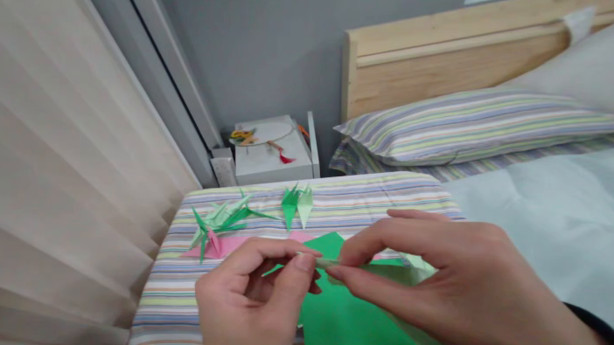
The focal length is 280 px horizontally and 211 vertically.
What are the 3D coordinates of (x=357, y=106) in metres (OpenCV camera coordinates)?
(0.182, -0.320, 1.234)

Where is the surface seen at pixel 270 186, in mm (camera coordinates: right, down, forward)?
(-77, 41, 582)

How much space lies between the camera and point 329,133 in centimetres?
158.4

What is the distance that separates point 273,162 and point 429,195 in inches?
19.65

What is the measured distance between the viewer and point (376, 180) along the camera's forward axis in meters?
0.579

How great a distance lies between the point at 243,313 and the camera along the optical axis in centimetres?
13.4

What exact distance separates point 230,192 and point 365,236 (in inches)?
18.19

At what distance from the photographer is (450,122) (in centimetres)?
92.8

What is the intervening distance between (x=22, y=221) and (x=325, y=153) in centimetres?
142.4

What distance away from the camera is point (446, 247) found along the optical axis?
0.128 meters

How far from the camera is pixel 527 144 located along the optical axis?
93.1 centimetres

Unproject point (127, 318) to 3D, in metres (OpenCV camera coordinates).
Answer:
(-0.268, 0.284, 0.329)

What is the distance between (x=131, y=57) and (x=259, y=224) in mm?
605

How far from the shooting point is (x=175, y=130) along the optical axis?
32.95 inches

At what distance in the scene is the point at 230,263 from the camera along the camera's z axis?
151 millimetres

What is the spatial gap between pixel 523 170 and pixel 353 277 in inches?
29.59

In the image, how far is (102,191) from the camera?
14.12 inches
